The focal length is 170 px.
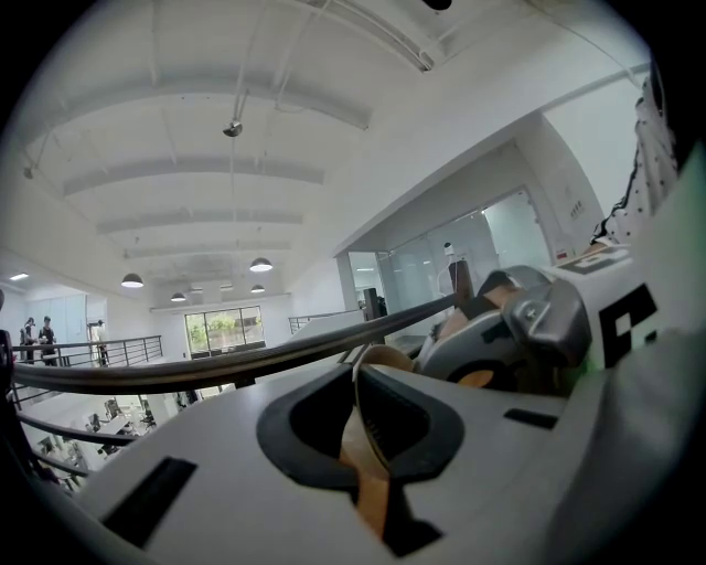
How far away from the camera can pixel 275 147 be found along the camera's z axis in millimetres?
2285

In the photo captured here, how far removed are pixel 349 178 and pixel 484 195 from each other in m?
2.693

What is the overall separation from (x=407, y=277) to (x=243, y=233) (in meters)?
4.968

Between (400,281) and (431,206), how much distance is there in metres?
2.203

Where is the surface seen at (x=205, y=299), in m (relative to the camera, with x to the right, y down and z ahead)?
(-5.444, 0.647, 5.075)

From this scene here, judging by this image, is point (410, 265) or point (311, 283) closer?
point (410, 265)

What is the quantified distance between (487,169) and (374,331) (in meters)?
3.948

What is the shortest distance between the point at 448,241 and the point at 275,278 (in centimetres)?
639.4

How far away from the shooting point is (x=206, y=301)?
5099 mm

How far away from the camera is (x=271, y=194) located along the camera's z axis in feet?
11.224

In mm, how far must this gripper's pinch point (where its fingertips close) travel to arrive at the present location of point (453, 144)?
1989

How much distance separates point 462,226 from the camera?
314.3 centimetres

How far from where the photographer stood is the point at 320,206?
3682mm

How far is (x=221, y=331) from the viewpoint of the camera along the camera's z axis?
5815 mm

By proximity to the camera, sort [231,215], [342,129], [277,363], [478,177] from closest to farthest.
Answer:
[277,363] < [342,129] < [478,177] < [231,215]

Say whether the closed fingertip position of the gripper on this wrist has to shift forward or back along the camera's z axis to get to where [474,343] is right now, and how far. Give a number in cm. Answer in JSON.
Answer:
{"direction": "back", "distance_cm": 2.0}

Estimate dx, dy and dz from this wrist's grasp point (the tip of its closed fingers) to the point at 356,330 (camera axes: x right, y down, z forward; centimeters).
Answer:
(1.4, 13.0, 50.9)

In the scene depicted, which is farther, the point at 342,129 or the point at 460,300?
the point at 342,129

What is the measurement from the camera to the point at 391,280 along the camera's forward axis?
15.772 ft

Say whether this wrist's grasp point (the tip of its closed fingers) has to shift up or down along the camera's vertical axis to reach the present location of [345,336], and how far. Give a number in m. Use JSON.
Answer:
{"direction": "down", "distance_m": 0.141}

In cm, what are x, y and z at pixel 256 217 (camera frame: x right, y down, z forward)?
(-251.9, -172.0, 393.9)

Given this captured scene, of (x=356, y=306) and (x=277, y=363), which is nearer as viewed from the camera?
(x=277, y=363)

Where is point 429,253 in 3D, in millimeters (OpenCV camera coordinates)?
(1951, -725, 3888)

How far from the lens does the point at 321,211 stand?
11.986 ft

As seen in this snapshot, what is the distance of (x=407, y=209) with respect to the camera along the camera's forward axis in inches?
160.45

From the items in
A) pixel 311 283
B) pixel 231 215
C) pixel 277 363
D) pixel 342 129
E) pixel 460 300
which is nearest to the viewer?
pixel 277 363

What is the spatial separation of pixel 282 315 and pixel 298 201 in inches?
188.95
